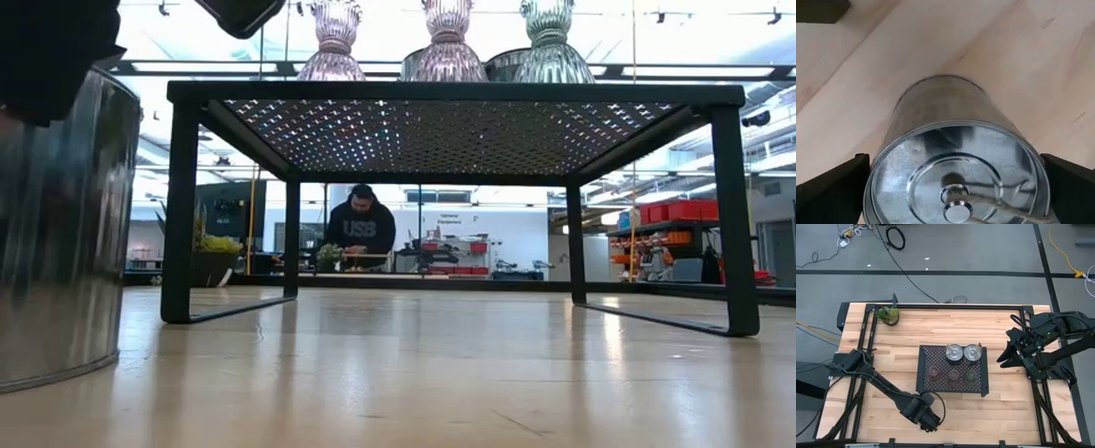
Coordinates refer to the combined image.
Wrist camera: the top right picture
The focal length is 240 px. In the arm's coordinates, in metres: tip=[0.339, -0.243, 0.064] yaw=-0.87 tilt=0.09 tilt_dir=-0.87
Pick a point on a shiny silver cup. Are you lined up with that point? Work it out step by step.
Shiny silver cup: at (955, 188)
Going straight down, the gripper lands at: (957, 166)
Gap right in the picture ≈ -0.003 m
Gap up in the picture ≈ -0.001 m
Picture right, in the arm's axes = (cos(yaw), sin(yaw)) = (cos(-0.87), sin(-0.87)) = (0.645, -0.764)
Picture up, in the arm's axes = (-sin(yaw), cos(yaw)) = (0.764, 0.645)
Move = gap right × picture right + gap up × picture up = -0.003 × (0.645, -0.764) + (-0.001) × (0.764, 0.645) = (-0.003, 0.002) m
Target = tip + move = (0.339, -0.243) + (-0.003, 0.002) = (0.336, -0.241) m
Distance to move = √((-0.003)² + 0.002²) = 0.004 m
Lined up (within 0.02 m)? 0.004 < 0.02, so yes
